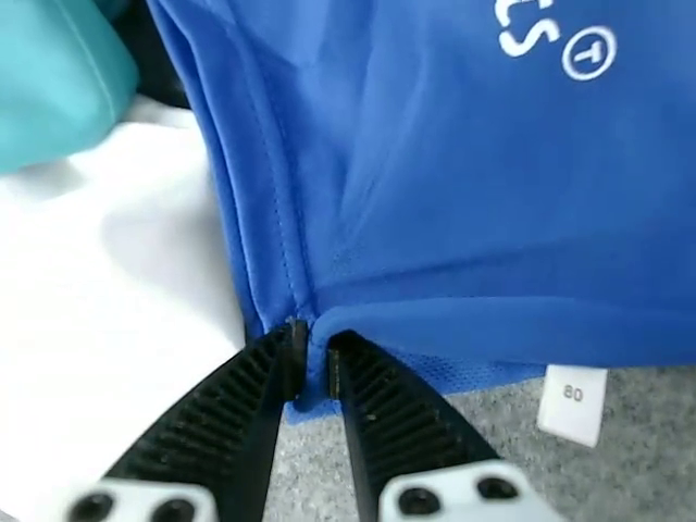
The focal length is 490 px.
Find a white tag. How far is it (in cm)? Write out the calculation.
Pixel: (573, 406)
Edges: (541, 399), (603, 409)
Size in the image = √((603 − 541)² + (409 − 399)²) = 63 px
Physical size ≈ 1.8 cm
Depth = focal length × physical size / size in the image = 490 × 1.8 / 63 = 14.0 cm
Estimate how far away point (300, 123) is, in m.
0.135
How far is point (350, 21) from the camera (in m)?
0.130
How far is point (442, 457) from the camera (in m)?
0.083
